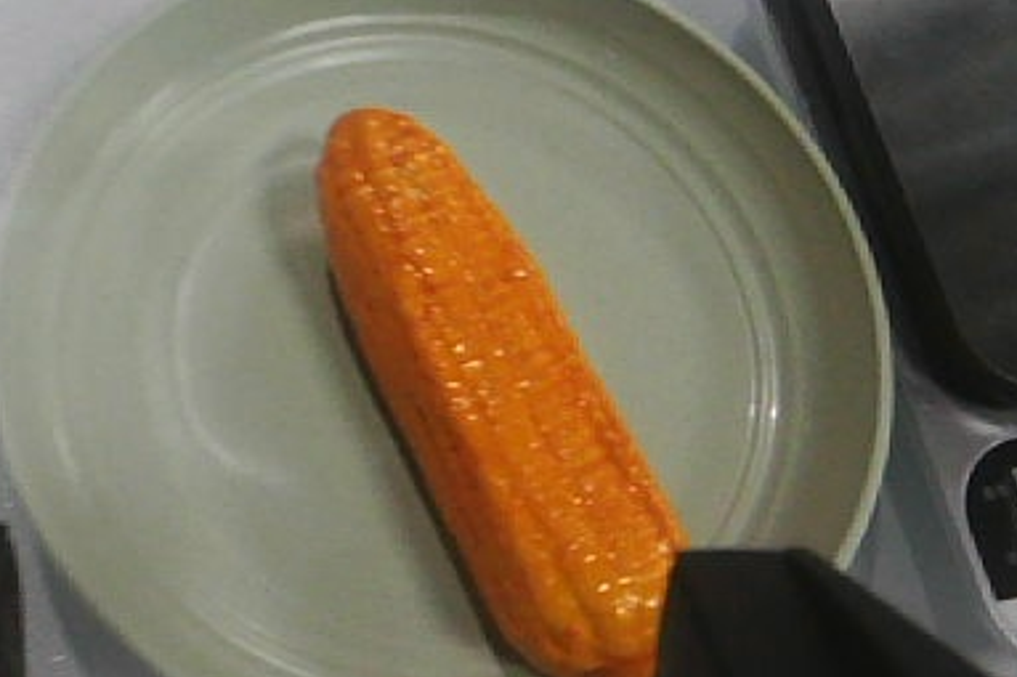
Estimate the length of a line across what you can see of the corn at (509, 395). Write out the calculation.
Real span ≈ 4.2 cm
Edge pixels: (405, 450), (588, 354)
Apparent span = √((588 - 405)² + (450 - 354)²) = 207 px
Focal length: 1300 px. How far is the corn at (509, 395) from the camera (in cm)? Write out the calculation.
Depth = focal length · real span / apparent span = 1300 · 4.2 / 207 = 26.4 cm
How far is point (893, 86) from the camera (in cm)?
31.0
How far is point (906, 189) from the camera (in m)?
0.30
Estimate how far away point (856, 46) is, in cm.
31.3
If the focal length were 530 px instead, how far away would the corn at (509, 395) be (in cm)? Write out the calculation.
Depth = focal length · real span / apparent span = 530 · 4.2 / 207 = 10.8 cm
